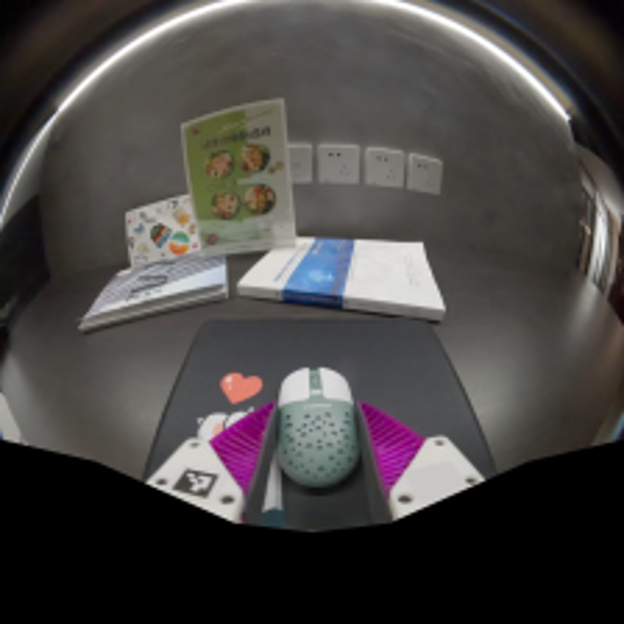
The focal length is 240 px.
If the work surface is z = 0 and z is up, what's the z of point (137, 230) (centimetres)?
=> It's 9 cm up.
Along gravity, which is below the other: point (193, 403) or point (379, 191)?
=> Point (193, 403) is lower.
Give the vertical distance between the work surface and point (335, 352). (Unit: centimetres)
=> It's 0 cm up.
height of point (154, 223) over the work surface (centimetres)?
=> It's 10 cm up.
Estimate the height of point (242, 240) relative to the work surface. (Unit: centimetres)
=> Its height is 4 cm.
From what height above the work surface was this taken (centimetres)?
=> It's 18 cm up.
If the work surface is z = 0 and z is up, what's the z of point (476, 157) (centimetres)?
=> It's 27 cm up.
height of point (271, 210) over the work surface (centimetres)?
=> It's 9 cm up.
